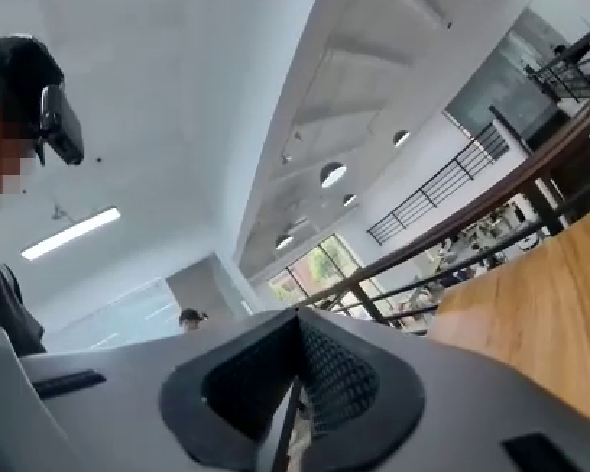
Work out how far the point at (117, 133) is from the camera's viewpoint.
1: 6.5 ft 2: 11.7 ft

1: 6.5 ft

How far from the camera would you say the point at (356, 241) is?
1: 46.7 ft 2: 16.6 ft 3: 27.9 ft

3: 27.9 ft

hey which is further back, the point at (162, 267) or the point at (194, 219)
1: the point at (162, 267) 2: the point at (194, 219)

2: the point at (194, 219)

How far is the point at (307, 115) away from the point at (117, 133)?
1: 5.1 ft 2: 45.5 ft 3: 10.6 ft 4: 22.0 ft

3: 10.6 ft

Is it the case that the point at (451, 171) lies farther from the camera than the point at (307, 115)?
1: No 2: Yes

2: Yes

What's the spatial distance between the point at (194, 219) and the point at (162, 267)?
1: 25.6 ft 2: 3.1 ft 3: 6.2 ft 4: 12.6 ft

2: 3.1 ft

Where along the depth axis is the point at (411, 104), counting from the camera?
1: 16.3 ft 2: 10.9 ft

1: 16.3 ft

